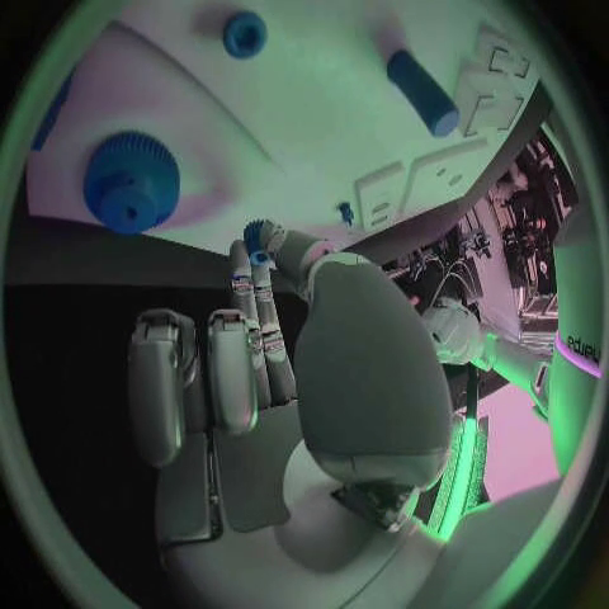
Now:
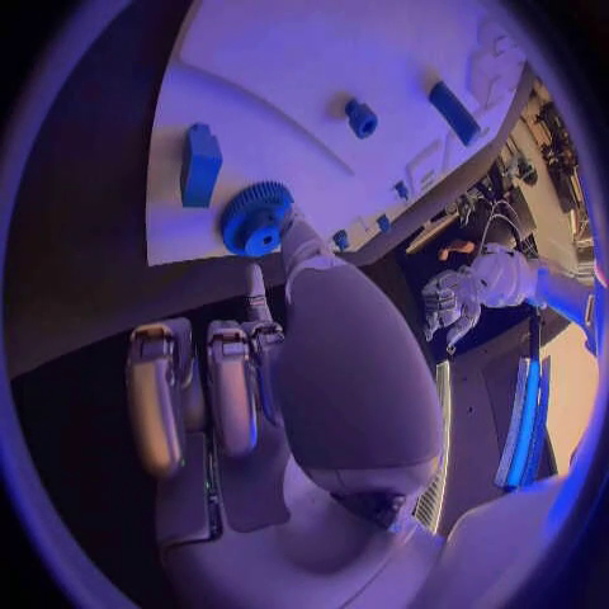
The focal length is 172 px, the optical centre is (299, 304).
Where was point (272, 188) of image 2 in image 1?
[139, 142]
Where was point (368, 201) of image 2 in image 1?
[301, 212]
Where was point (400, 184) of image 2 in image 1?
[345, 205]
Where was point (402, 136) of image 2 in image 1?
[350, 129]
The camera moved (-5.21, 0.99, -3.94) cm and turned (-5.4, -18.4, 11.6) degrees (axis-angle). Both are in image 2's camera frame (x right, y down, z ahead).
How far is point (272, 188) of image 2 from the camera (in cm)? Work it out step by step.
In image 1: (139, 142)
Lens distortion: too large to triangulate
Depth ≈ 10.4 cm
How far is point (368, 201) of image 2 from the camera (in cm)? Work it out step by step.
In image 1: (301, 212)
Lens distortion: too large to triangulate
Depth ≈ 19.8 cm
